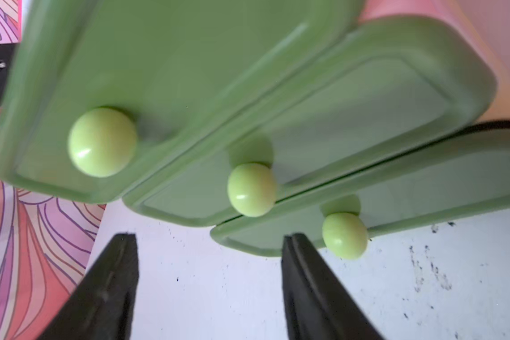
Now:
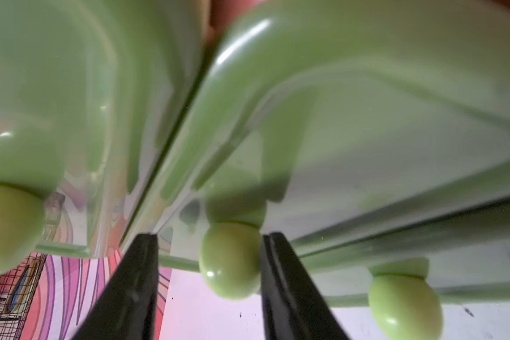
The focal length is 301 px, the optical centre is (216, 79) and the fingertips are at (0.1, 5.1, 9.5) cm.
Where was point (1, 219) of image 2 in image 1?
[117, 133]
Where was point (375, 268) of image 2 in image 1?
[326, 206]
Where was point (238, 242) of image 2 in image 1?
[259, 175]
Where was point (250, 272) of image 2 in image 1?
[268, 196]
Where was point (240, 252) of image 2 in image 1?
[261, 182]
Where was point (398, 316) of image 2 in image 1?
[343, 237]
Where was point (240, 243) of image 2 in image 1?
[260, 176]
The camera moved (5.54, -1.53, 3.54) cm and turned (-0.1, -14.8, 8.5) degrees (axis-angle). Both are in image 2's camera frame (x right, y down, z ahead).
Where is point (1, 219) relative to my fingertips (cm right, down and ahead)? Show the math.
Same point in image 1: (117, 133)
Lens distortion: small
With the camera's turn undone = (117, 133) rotated by (0.1, 14.8, -8.5) degrees = (206, 138)
Disparity in x = 206 - 1 = 205 px
Pixels from centre = 206 - 216 = -10 px
Depth = (focal length * move right - pixels from centre * move ahead) / disparity = (301 * 5.54 - (-10) * 3.54) / 205 = (1667.54 - (-35.4)) / 205 = 1702.94 / 205 = 8.3 cm
Right of the camera ~ -6.0 cm
Down from the camera ~ 3.6 cm
Offset = (right, down, depth) - fingertips = (-6.0, 3.6, 8.3) - (0.1, 5.1, 9.5) = (-6.1, -1.5, -1.2) cm
If I closed now, would that point be between the fingertips? no
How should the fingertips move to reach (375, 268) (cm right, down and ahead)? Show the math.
Same point in image 1: (326, 206)
Lens distortion: small
With the camera's turn undone = (326, 206) rotated by (0.1, 14.8, -8.5) degrees = (447, 198)
Disparity in x = 447 - 375 = 72 px
Pixels from centre = 447 - 216 = 231 px
Depth = (focal length * move right - pixels from centre * move ahead) / disparity = (301 * 5.54 - 231 * 3.54) / 72 = (1667.54 - 817.74) / 72 = 849.8 / 72 = 11.8 cm
Right of the camera ~ 6.2 cm
Down from the camera ~ 6.9 cm
Offset = (right, down, depth) - fingertips = (6.2, 6.9, 11.8) - (0.1, 5.1, 9.5) = (6.1, 1.8, 2.3) cm
If I closed now, would that point be between the fingertips? no
